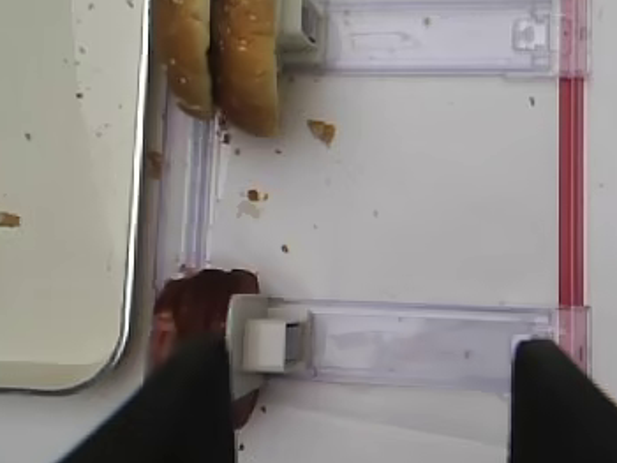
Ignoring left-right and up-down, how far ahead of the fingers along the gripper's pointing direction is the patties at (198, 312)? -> Approximately 0.183m.
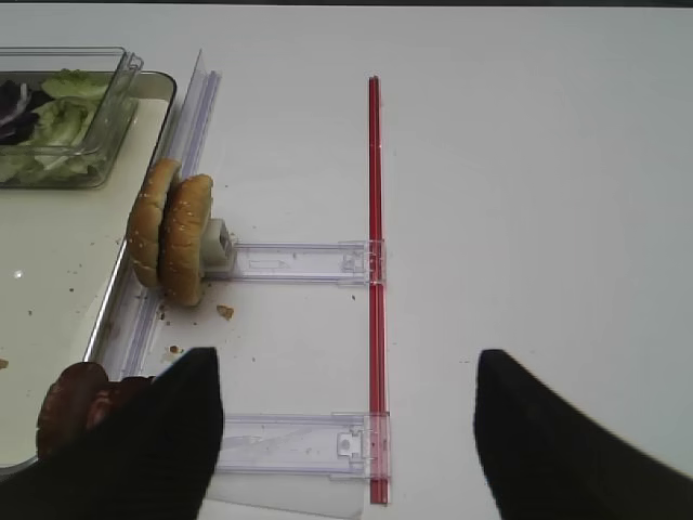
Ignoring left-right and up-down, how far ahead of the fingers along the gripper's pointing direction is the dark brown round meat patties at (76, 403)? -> Approximately 0.126m.
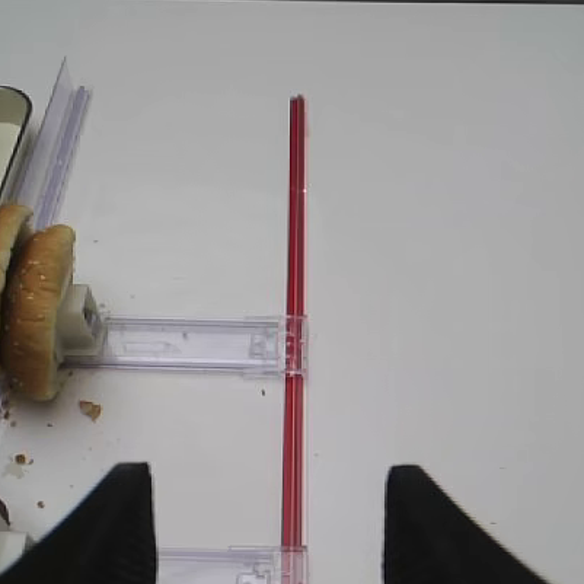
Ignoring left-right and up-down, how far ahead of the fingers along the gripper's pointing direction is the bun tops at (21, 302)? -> Approximately 0.213m.
